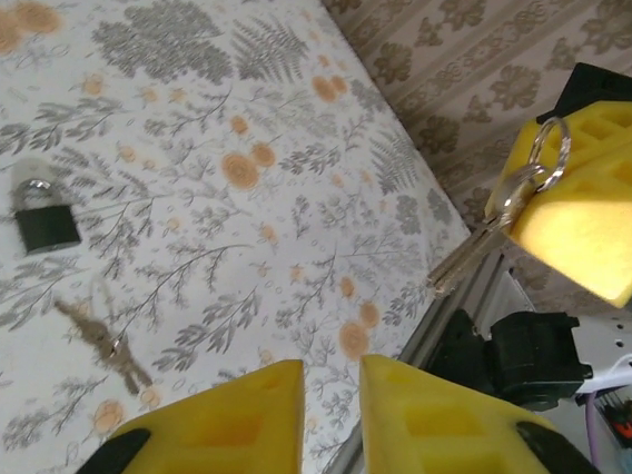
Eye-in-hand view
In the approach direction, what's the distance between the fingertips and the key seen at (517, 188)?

The key seen at (517, 188): 1.2 inches.

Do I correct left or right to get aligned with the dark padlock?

Left, I think.

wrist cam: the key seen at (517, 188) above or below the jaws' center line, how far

Moving 1.2 inches up aligns it.

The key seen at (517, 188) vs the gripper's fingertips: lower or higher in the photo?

The key seen at (517, 188) is higher in the photo.

